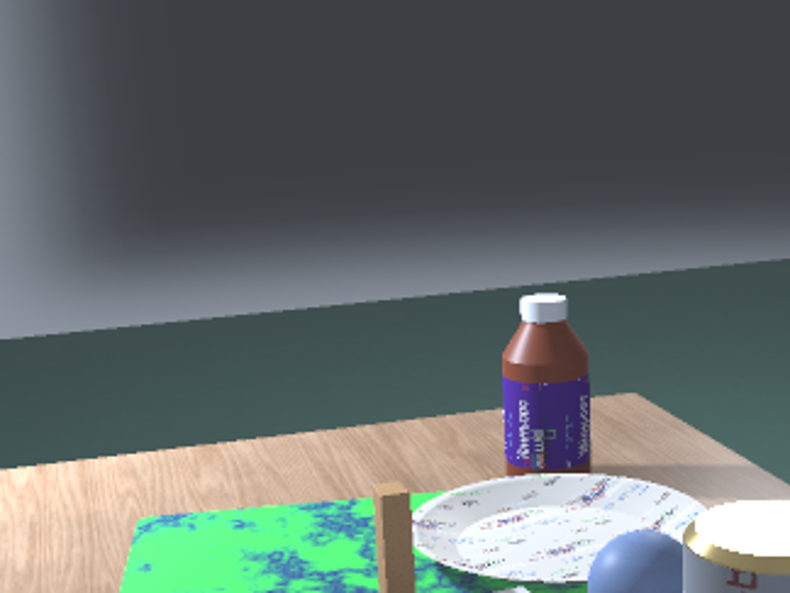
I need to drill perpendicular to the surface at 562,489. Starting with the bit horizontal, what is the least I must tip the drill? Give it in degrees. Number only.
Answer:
65
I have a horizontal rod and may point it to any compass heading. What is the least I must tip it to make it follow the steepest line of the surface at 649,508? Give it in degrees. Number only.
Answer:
23
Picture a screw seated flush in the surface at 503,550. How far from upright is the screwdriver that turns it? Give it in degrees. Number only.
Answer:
0
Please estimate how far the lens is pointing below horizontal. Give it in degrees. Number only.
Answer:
11
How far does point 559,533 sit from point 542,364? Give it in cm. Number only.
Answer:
11.9
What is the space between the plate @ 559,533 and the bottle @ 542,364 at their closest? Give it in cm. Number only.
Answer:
0.6
